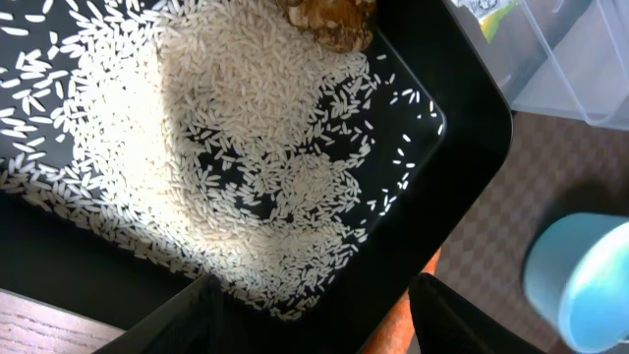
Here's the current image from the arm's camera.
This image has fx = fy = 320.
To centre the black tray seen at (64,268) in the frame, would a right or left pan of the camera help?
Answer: Left
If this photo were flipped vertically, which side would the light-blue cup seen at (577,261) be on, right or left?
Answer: Right
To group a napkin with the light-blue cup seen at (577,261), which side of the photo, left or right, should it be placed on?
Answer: Right
